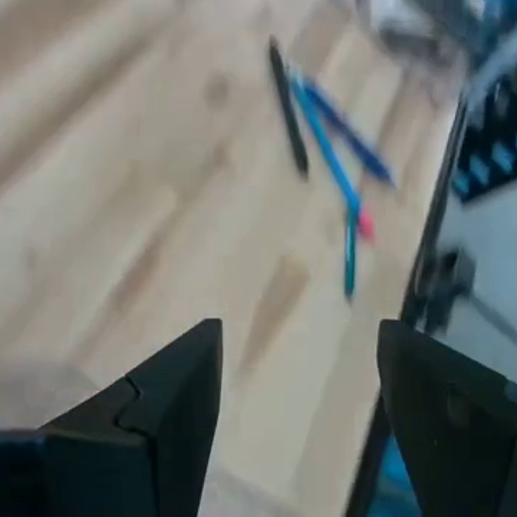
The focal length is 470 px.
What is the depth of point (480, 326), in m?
1.92
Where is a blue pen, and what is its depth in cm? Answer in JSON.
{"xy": [372, 162], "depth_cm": 47.5}
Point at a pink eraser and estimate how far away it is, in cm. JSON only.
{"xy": [366, 223], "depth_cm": 44.5}
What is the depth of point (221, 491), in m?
0.30
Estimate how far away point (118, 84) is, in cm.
35.2
